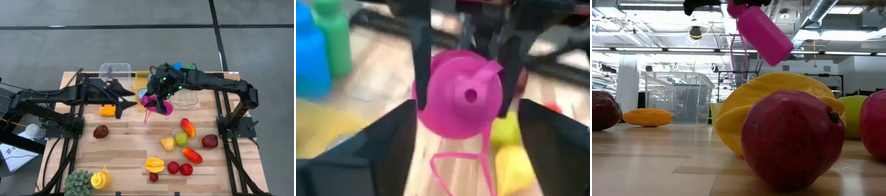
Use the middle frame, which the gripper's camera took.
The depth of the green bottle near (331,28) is 449 mm.
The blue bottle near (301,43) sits 397 mm from the camera.
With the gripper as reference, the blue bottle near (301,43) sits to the left.
